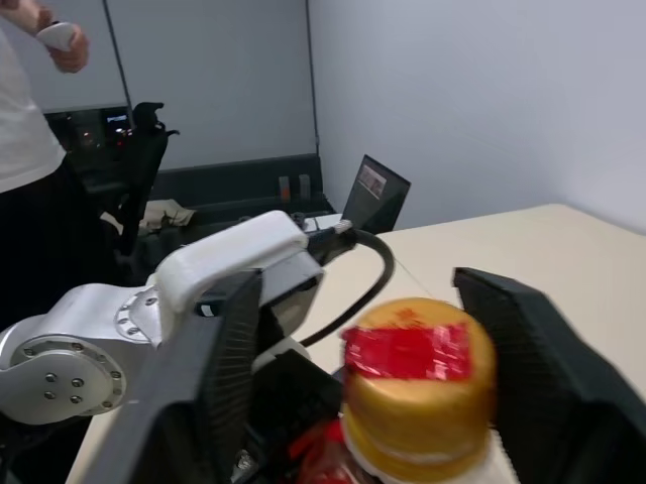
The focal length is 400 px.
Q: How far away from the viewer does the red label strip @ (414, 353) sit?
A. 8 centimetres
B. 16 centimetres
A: A.
